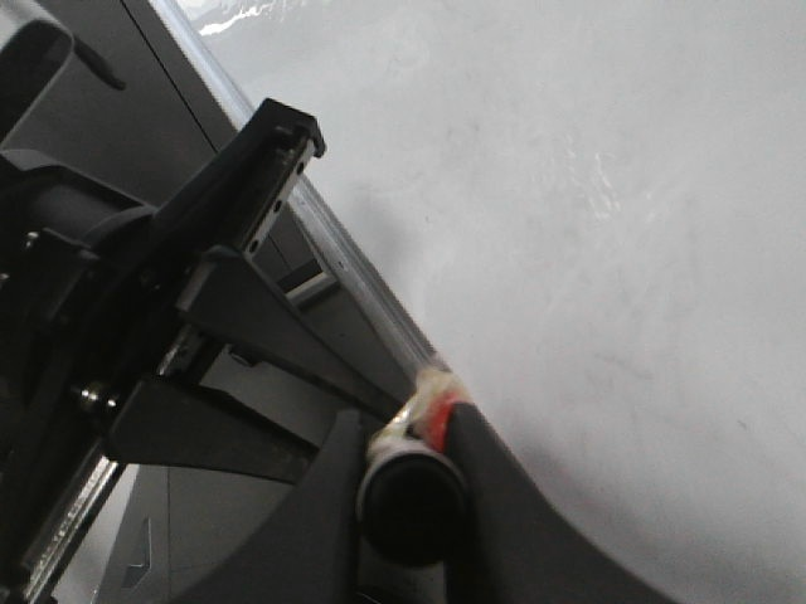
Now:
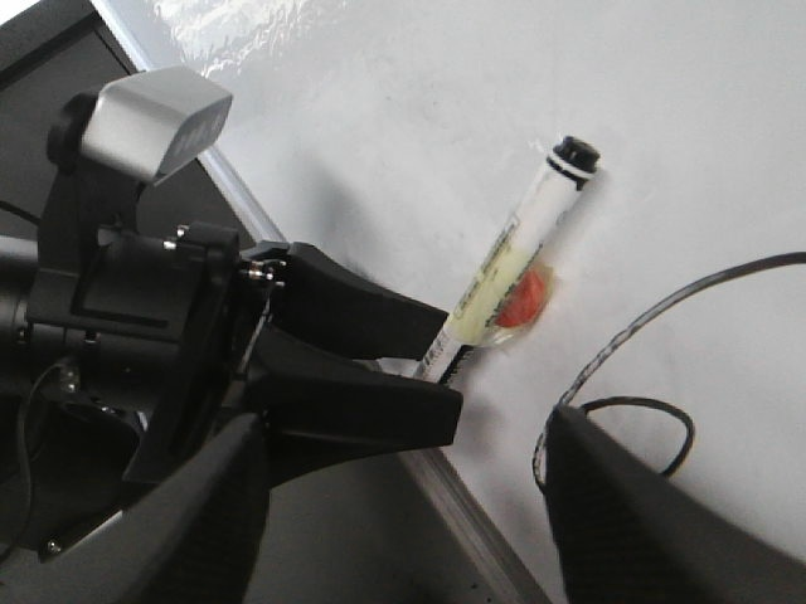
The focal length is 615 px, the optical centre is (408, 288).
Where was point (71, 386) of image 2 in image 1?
moved
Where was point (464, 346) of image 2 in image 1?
moved
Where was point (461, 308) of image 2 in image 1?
moved
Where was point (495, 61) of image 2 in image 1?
out of view
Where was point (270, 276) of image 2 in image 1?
moved
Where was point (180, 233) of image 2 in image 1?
moved
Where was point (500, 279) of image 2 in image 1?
moved
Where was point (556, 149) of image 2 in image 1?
moved
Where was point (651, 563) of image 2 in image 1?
on the gripper
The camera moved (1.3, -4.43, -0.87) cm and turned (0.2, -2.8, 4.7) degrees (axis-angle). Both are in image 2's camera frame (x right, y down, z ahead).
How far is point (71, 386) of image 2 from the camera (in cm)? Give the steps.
Same point in image 1: it moved, so can't triangulate
Depth by eye ≈ 19.0 cm
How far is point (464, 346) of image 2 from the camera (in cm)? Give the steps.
Same point in image 1: it moved, so can't triangulate
Depth by eye ≈ 23.3 cm
